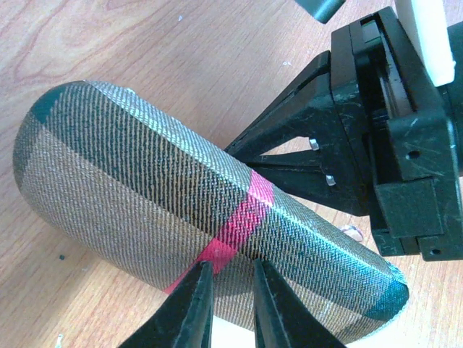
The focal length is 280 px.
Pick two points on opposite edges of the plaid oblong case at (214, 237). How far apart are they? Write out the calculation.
Actual span ≈ 13.2 cm
Edge pixels: (27, 115), (364, 335)
Apparent span = √((364 − 27)² + (335 − 115)²) = 402 px
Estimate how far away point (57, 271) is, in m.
0.124
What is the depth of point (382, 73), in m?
0.103
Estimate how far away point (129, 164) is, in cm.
8.0
